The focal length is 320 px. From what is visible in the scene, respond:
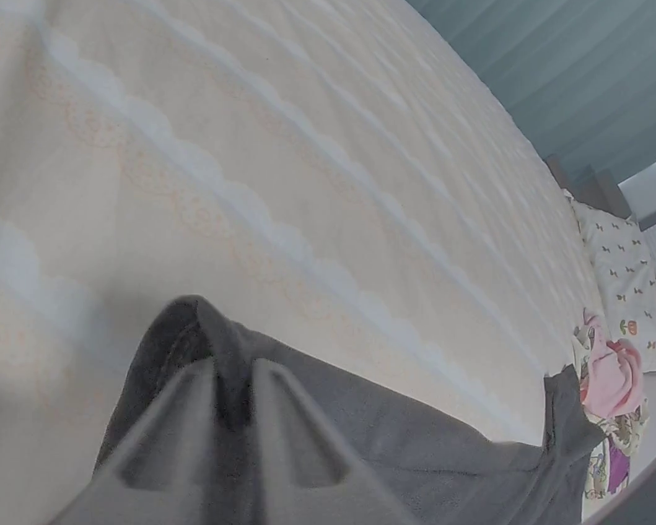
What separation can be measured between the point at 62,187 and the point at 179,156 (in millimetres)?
50

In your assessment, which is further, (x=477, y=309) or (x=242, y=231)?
(x=477, y=309)

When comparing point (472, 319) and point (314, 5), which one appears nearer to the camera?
point (472, 319)

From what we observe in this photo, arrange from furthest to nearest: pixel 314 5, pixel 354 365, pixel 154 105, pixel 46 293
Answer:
pixel 314 5
pixel 354 365
pixel 154 105
pixel 46 293

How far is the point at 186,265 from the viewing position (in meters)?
0.107

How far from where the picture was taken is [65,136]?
0.084 meters

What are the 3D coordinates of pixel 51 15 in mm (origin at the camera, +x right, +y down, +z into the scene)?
(-122, -113, 83)

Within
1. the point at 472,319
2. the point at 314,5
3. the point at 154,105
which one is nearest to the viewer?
the point at 154,105

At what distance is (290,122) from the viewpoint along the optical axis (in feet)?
0.574

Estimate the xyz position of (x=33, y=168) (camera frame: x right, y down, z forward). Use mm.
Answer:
(-96, -28, 74)

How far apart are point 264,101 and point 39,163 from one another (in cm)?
12.6

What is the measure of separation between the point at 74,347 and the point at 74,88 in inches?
3.99

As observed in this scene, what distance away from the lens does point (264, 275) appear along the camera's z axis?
13.0cm

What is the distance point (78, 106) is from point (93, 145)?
20 millimetres

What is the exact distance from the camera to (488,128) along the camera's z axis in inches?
23.48

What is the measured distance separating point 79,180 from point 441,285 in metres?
0.221

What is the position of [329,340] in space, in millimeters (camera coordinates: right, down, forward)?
(1, 34, 144)

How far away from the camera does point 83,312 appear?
7.9 centimetres

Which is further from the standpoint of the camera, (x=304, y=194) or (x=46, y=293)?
(x=304, y=194)

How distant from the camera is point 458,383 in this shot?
20.7 centimetres

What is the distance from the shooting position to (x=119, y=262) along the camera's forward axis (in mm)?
90

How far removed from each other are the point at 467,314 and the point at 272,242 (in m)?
0.172

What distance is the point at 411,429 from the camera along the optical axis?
15.0 centimetres
